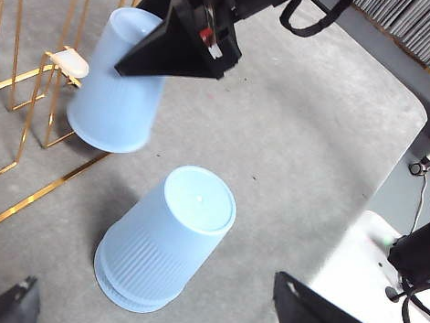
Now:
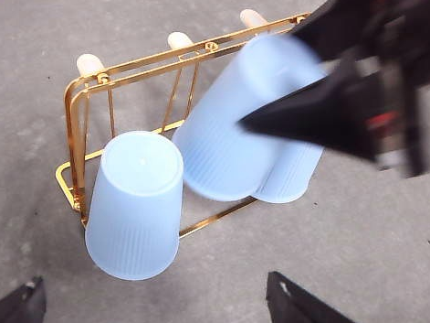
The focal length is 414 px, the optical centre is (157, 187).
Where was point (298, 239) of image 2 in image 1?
[147, 190]
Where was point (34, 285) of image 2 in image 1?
on the gripper
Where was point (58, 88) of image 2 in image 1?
out of view
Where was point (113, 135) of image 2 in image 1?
out of view
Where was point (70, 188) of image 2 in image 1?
out of view
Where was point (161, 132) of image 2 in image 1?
out of view
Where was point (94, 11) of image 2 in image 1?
out of view
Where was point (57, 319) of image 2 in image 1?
out of view
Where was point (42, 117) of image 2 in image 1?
out of view
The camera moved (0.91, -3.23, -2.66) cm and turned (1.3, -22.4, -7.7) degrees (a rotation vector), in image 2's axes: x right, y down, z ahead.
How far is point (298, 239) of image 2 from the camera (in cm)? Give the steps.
Match in image 1: (147, 190)
Lens distortion: small
Without the rotation = (147, 190) rotated by (-1.3, 22.4, 7.7) degrees = (315, 210)
Shift in y = 210 - 239 = -29 px
Pixels from centre = 210 - 187 = 23 px
Depth = (focal length × move down - pixels from centre × move ahead) / shift = (414 × (-3.23) - 23 × (-2.66)) / (-29) = (-1337.22 - (-61.18)) / (-29) = -1276.04 / (-29) = 44.0 cm
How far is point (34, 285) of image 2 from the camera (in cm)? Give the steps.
Match in image 1: it moves with the camera, so can't triangulate
Estimated depth ≈ 11.7 cm
